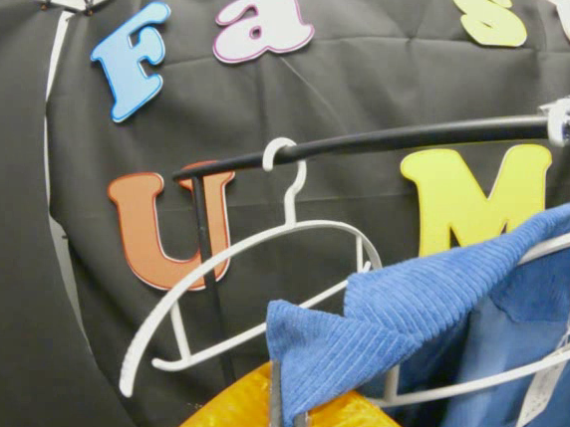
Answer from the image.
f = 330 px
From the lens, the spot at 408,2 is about 51.4 centimeters away.
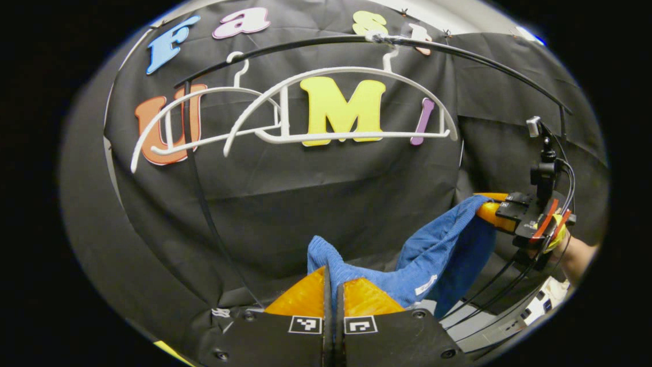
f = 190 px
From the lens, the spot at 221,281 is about 72.4 centimeters away.
